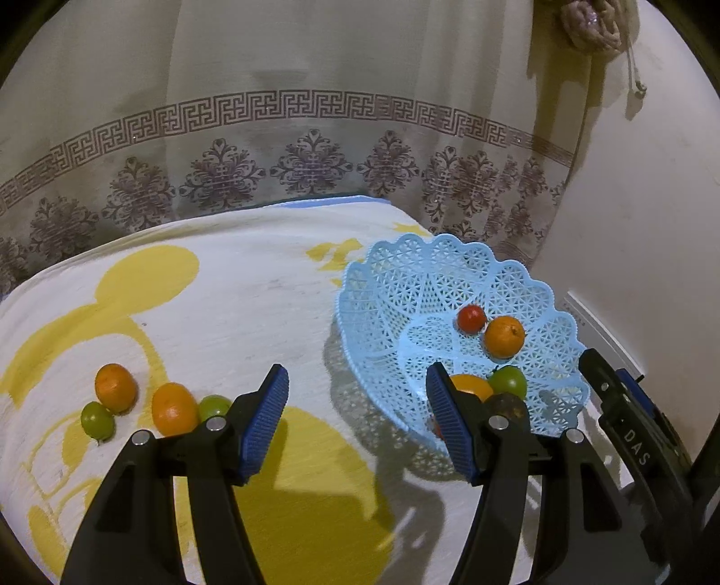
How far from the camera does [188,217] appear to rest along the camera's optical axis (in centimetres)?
39.4

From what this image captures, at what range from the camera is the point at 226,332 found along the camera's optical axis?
0.22 meters

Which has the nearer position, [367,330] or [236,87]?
[367,330]

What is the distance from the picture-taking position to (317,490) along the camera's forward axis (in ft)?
0.46

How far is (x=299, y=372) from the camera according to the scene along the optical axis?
0.20m

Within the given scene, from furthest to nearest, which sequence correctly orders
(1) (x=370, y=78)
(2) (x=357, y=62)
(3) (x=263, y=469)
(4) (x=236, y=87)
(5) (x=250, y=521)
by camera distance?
(1) (x=370, y=78), (2) (x=357, y=62), (4) (x=236, y=87), (3) (x=263, y=469), (5) (x=250, y=521)

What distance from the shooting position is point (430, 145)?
436 mm

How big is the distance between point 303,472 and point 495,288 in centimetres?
24.2

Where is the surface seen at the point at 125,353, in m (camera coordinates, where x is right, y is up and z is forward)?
(-0.212, -0.052, 0.184)

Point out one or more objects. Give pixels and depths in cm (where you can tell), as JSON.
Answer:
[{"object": "red fruit", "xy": [471, 318], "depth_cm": 23.3}, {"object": "light blue lattice basket", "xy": [383, 288], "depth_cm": 24.1}, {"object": "yellow-orange fruit", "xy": [470, 386]}, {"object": "green fruit", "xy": [509, 381], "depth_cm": 17.6}, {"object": "patterned curtain", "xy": [270, 135], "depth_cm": 37.3}, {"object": "dark brown fruit", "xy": [506, 405], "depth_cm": 14.1}]

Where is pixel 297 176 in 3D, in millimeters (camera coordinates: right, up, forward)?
(-105, 212, 448)

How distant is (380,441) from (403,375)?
0.06 m

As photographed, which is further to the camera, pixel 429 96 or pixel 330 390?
pixel 429 96

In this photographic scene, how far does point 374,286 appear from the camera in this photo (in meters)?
0.23

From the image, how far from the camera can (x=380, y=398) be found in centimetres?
13.6

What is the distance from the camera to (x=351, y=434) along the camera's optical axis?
0.563 feet

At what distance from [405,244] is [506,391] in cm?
15.7

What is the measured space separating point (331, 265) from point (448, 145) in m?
0.31
